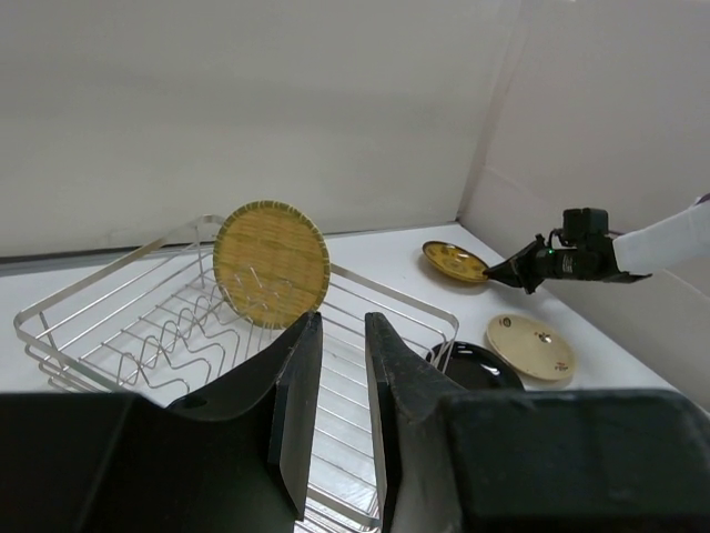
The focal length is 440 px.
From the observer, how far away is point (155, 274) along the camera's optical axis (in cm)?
67.5

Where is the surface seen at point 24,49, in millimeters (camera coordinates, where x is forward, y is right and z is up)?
(518, -401, 268)

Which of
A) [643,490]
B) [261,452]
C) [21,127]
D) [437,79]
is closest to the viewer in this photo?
[643,490]

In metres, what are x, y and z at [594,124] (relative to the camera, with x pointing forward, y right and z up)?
(0.817, 0.448, 0.281)

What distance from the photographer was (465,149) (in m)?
1.021

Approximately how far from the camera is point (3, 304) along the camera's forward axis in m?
0.559

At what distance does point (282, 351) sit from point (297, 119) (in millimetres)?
718

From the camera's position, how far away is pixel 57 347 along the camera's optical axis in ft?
1.712

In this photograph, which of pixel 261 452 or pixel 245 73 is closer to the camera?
pixel 261 452

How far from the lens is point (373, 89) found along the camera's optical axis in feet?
2.626

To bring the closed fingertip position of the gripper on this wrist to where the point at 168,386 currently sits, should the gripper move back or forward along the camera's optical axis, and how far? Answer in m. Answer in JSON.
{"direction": "forward", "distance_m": 0.361}

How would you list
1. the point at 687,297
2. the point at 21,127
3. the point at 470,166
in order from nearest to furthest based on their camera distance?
the point at 21,127
the point at 687,297
the point at 470,166

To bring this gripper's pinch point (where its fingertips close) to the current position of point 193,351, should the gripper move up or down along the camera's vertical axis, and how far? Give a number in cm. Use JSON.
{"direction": "down", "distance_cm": 8.6}

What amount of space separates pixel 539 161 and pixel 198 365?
31.11 inches

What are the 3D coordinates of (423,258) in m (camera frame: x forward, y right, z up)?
(0.911, 0.136, 0.031)

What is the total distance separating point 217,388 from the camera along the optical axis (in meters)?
0.082

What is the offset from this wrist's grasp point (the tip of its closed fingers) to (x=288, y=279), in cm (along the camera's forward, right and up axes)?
(44.1, -8.8, 0.7)

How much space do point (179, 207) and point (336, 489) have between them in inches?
20.48

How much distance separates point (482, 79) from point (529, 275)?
44.2 cm

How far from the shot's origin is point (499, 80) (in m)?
0.953

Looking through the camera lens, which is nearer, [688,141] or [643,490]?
[643,490]

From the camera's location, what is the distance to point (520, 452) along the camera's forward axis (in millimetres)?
31

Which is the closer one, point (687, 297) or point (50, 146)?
point (50, 146)

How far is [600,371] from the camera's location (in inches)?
28.82

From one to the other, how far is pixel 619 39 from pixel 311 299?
70.6 centimetres

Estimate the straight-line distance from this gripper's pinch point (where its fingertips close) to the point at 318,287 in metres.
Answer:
0.424

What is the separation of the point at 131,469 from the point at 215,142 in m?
0.737
